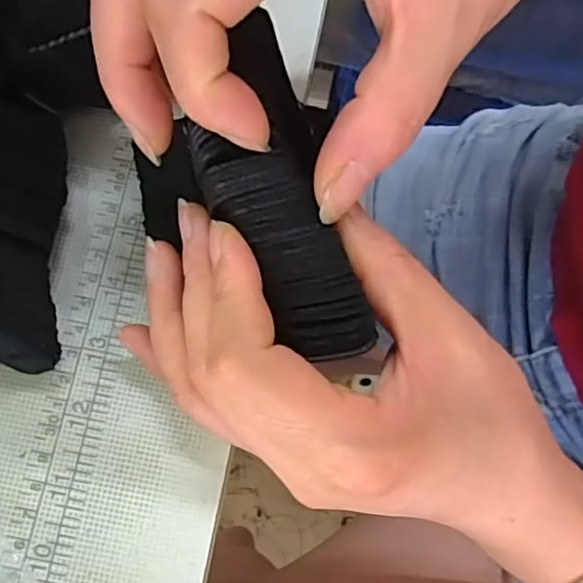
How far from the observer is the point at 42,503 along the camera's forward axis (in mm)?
193

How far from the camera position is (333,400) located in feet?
0.501

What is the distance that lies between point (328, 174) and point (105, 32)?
0.068m

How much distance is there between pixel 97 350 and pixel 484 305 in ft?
0.950

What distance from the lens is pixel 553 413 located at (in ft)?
1.185

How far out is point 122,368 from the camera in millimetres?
214

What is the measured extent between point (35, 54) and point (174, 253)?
0.279 ft

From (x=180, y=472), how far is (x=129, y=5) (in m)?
0.142

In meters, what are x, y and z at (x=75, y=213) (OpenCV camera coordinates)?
(-0.086, -0.029, 0.235)

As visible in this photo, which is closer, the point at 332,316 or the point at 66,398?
the point at 332,316

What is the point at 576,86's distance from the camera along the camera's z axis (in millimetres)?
833

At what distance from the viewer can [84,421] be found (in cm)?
20.5

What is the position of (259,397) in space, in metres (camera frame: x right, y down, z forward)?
(-0.009, 0.027, 0.147)

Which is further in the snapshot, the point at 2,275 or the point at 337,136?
the point at 2,275

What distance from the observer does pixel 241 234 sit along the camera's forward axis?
167 mm

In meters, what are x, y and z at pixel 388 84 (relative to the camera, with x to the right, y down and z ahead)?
(0.023, -0.050, 0.164)

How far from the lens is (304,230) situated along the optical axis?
16.7 cm

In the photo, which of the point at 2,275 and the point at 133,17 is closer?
the point at 133,17

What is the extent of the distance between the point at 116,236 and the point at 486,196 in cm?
29.5

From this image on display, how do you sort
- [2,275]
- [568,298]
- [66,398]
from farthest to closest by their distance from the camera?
[568,298] > [66,398] > [2,275]

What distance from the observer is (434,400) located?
16.8 cm

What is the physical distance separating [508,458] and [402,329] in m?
0.051

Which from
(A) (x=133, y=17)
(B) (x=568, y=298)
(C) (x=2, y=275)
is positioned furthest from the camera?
(B) (x=568, y=298)
